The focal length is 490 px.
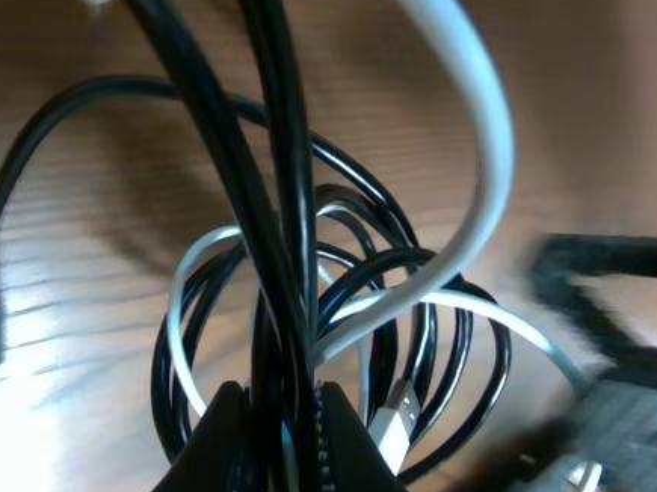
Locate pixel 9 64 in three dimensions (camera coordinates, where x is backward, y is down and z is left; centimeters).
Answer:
(-11.8, -4.7, 8.2)

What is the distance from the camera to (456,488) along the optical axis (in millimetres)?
366

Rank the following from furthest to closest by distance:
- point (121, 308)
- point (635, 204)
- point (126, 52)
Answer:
1. point (635, 204)
2. point (121, 308)
3. point (126, 52)

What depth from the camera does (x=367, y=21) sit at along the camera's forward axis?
0.19 m

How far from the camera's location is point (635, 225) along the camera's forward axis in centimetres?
43.6

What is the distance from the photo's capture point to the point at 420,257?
132 mm

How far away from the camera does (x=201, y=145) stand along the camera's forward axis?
0.16 metres

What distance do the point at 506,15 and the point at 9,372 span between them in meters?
0.26

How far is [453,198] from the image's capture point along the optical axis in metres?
0.26

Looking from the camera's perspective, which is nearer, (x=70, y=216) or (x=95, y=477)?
(x=70, y=216)

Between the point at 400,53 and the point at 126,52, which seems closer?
the point at 126,52

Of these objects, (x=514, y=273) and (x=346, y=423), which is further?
(x=514, y=273)

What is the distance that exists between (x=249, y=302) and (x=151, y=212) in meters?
0.06

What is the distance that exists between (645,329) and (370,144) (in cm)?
45.1

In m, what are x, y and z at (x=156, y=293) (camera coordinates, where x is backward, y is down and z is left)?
(-0.165, 0.016, 0.060)

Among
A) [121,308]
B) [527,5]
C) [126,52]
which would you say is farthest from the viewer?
[527,5]

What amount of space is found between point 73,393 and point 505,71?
0.24 metres

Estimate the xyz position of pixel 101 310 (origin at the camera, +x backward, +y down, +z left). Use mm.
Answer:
(-154, 21, 74)

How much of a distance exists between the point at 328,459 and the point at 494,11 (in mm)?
232

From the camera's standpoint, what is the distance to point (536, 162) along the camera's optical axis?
301 millimetres

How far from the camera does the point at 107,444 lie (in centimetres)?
17.1

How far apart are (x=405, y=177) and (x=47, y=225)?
15.3 centimetres

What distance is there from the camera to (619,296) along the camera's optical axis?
460 millimetres
